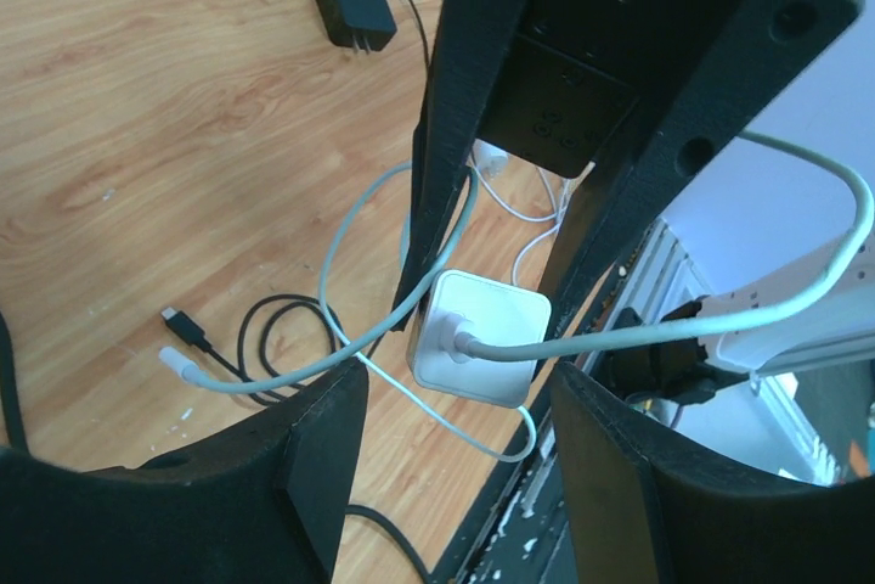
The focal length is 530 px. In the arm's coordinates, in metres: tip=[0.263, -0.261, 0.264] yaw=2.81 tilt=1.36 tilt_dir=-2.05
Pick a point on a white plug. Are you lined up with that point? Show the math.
White plug: at (483, 309)
Where the gripper would land if it went straight down: (458, 362)
Error right in the picture ≈ -0.005 m, ignoring height (the point only appears right of the landing spot because of the viewpoint)
Error up in the picture ≈ 0.009 m
Picture right, in the arm's axes = (cos(yaw), sin(yaw)) = (cos(2.81), sin(2.81)) = (-0.946, 0.326)
Picture up, in the arm's axes = (-sin(yaw), cos(yaw)) = (-0.326, -0.946)
Move = error right * picture right + error up * picture up = -0.005 * (-0.946, 0.326) + 0.009 * (-0.326, -0.946) = (0.002, -0.010) m
Target = tip + move = (0.263, -0.261) + (0.002, -0.010) = (0.265, -0.271) m
Length of the move = sqrt(0.002^2 + (-0.010)^2) = 0.010 m
Lined up (within 0.02 m)? 0.010 < 0.02, so yes
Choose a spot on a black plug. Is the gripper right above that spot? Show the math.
Black plug: at (371, 27)
Where the gripper would land if it went straight down: (458, 362)
Error right in the picture ≈ 0.039 m, ignoring height (the point only appears left of the landing spot because of the viewpoint)
Error up in the picture ≈ 0.392 m
Picture right, in the arm's axes = (cos(yaw), sin(yaw)) = (cos(2.81), sin(2.81)) = (-0.946, 0.326)
Picture up, in the arm's axes = (-sin(yaw), cos(yaw)) = (-0.326, -0.946)
Move = error right * picture right + error up * picture up = 0.039 * (-0.946, 0.326) + 0.392 * (-0.326, -0.946) = (-0.165, -0.358) m
Target = tip + move = (0.263, -0.261) + (-0.165, -0.358) = (0.098, -0.619) m
Length of the move = sqrt((-0.165)^2 + (-0.358)^2) = 0.394 m
Lined up (within 0.02 m)? 0.394 >= 0.02, so no
